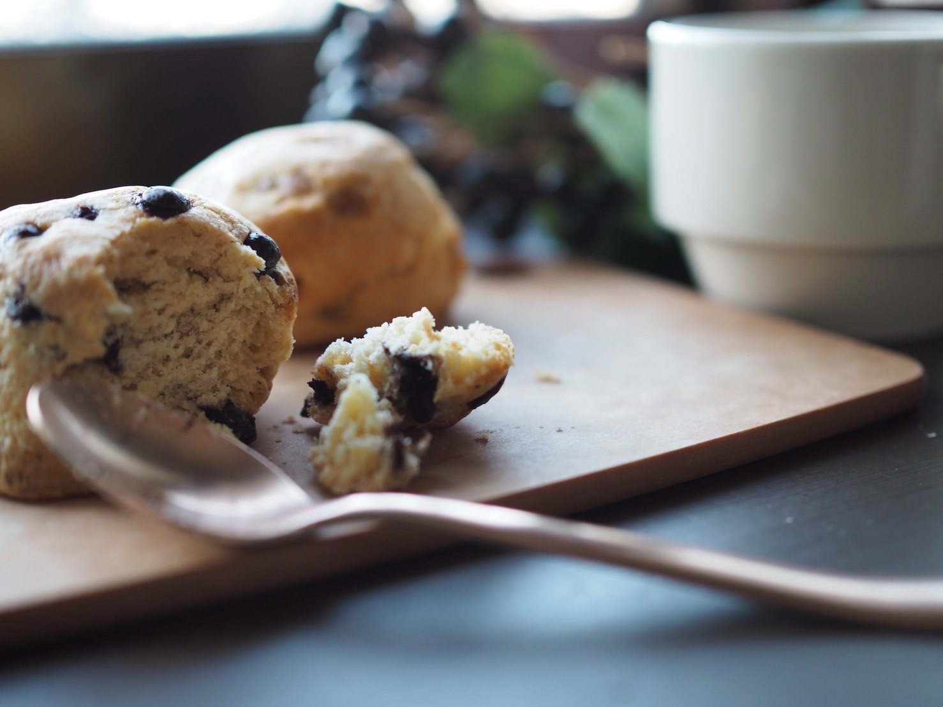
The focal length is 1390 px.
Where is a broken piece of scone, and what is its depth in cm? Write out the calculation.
Position in the image: (398, 397)
Opposite edges: (311, 459), (492, 327)
Apparent size = sqrt((492 - 311)^2 + (459 - 327)^2) = 224 px
Real size: about 4.0 cm
Depth = focal length * real size / apparent size = 1390 * 4.0 / 224 = 24.8 cm
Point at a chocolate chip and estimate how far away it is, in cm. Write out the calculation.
Position in the image: (417, 385)
Opposite edges: (411, 355), (424, 424)
Apparent size = sqrt((424 - 411)^2 + (424 - 355)^2) = 70 px
Real size: about 1.2 cm
Depth = focal length * real size / apparent size = 1390 * 1.2 / 70 = 23.8 cm
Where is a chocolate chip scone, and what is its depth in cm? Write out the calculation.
Position in the image: (342, 223)
Opposite edges: (232, 143), (450, 299)
Apparent size = sqrt((450 - 232)^2 + (299 - 143)^2) = 268 px
Real size: about 6.1 cm
Depth = focal length * real size / apparent size = 1390 * 6.1 / 268 = 31.6 cm
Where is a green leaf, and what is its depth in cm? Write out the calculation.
Position in the image: (494, 84)
Opposite edges: (467, 127), (524, 37)
Apparent size = sqrt((524 - 467)^2 + (127 - 37)^2) = 107 px
Real size: about 3.0 cm
Depth = focal length * real size / apparent size = 1390 * 3.0 / 107 = 39.0 cm
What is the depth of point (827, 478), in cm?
24.6
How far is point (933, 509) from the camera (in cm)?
23.3
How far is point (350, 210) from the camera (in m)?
0.310
